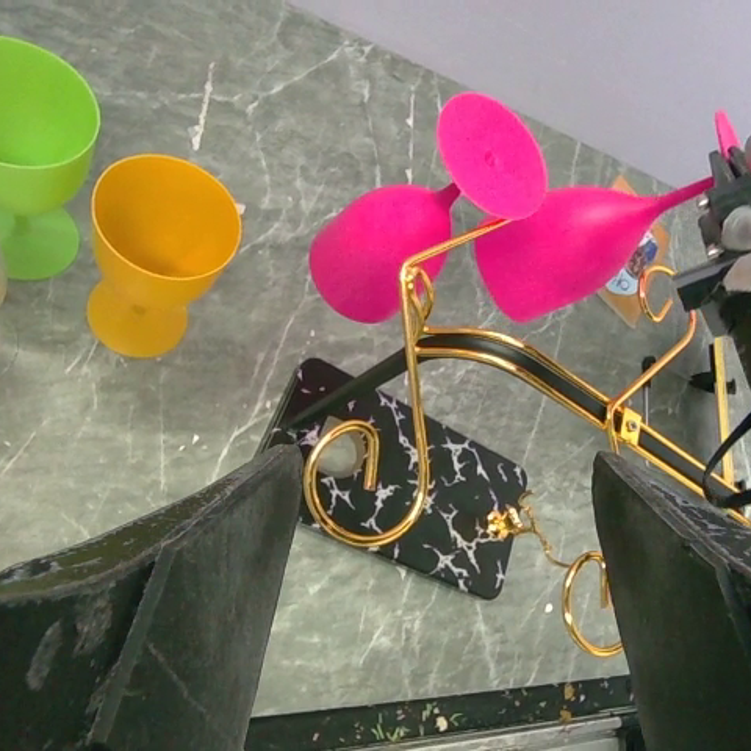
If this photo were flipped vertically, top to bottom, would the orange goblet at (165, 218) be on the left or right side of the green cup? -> Right.
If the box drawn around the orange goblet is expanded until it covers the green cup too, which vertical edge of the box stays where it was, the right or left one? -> Right.
